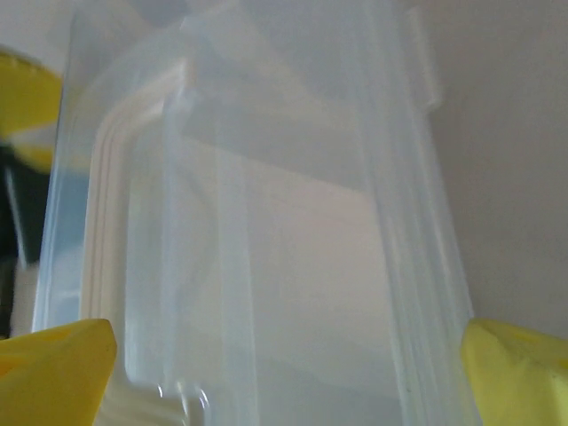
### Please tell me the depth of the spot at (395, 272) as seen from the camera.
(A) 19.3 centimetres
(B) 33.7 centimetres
A

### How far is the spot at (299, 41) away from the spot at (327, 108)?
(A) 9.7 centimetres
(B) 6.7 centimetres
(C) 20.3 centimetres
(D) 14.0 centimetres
B

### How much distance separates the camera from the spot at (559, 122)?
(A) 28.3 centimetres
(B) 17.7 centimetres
B

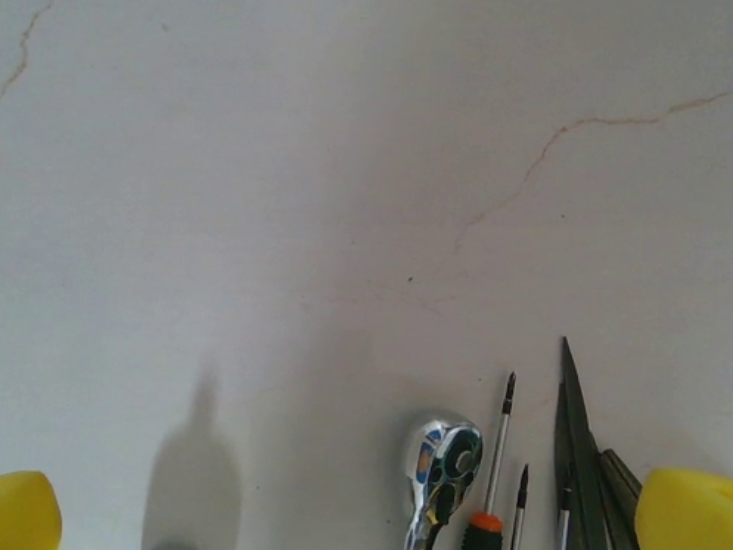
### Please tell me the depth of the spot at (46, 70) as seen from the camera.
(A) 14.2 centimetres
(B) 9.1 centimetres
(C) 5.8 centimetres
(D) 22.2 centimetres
D

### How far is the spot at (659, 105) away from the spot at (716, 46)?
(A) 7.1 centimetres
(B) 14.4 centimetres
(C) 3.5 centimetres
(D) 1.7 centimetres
C

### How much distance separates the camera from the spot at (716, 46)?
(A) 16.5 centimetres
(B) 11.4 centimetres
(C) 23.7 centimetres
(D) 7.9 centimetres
C

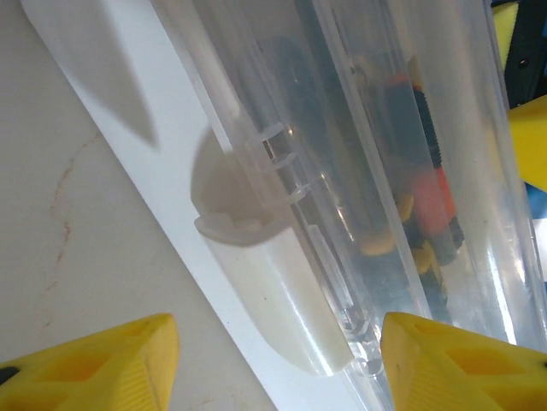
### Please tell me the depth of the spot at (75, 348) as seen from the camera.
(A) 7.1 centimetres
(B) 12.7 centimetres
A

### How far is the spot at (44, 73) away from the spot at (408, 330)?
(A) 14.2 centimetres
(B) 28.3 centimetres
A

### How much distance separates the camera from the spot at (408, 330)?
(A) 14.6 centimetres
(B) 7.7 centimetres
B

